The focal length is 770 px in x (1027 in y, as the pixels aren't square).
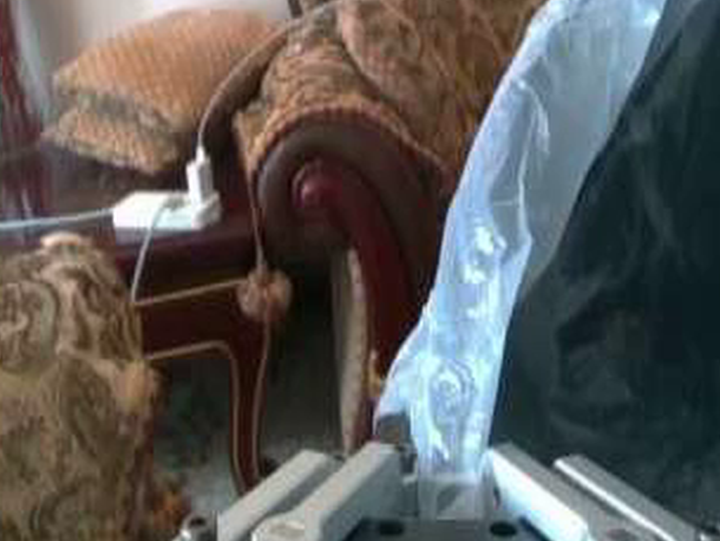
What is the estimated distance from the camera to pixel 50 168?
1.83 meters

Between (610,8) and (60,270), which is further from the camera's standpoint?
(60,270)

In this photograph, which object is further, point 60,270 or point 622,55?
point 60,270

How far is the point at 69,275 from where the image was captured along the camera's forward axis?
955mm

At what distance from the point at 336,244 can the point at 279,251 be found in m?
0.10

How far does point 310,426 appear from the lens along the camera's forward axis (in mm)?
1632

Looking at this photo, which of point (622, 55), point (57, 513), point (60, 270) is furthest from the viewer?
point (60, 270)

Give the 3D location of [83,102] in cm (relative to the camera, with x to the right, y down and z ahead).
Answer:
(-63.0, -29.0, 175.3)

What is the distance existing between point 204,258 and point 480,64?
2.634 feet

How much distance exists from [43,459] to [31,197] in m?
0.96

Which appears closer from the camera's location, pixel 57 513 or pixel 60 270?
pixel 57 513

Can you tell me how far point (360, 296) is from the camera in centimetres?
144.2

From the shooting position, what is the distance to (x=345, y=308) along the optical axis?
150.5cm

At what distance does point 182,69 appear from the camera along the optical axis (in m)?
1.69

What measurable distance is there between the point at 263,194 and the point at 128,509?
0.57 m

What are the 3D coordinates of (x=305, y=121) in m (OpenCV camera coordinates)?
(-0.094, -0.199, 1.341)

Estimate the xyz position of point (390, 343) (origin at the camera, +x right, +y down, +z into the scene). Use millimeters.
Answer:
(58, 98, 1423)

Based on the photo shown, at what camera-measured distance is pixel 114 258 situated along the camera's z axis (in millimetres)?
1411

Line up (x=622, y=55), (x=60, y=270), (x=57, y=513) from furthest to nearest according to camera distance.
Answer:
1. (x=60, y=270)
2. (x=57, y=513)
3. (x=622, y=55)

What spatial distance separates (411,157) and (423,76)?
135 mm

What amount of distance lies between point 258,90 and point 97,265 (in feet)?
2.50

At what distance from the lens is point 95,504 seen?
2.852 ft

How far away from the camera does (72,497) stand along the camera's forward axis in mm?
860
